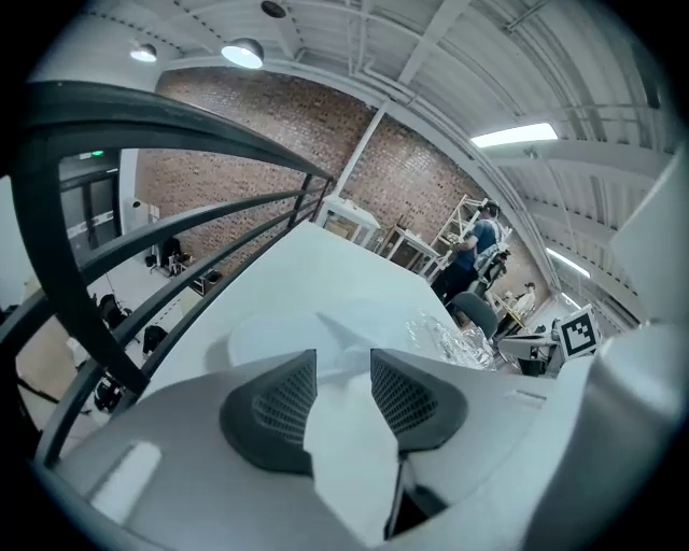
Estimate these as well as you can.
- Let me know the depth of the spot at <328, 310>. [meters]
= 0.28
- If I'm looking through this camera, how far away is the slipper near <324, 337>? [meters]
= 0.22
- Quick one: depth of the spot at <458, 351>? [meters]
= 0.34
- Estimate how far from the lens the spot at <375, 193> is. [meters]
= 2.67
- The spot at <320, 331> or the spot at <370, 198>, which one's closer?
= spot at <320, 331>
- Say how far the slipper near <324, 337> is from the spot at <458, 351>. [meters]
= 0.36
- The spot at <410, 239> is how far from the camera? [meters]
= 2.44
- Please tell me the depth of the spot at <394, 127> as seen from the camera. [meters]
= 2.12
